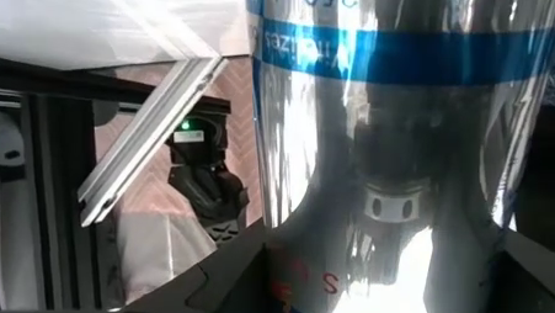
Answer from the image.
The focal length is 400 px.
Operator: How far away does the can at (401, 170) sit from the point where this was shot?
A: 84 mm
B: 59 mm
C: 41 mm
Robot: B
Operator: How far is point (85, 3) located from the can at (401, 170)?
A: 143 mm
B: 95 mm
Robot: A
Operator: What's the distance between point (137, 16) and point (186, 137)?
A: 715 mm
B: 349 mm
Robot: B
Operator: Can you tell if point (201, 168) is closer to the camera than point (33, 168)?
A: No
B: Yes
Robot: A
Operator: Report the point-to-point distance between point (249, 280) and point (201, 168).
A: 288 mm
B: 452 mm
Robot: B
